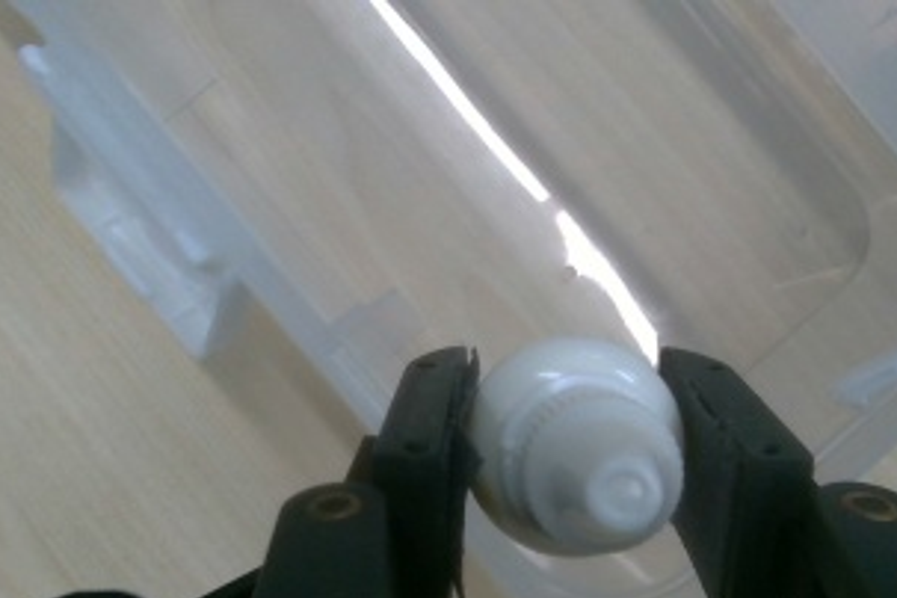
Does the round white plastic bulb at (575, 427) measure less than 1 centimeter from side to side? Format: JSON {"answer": false}
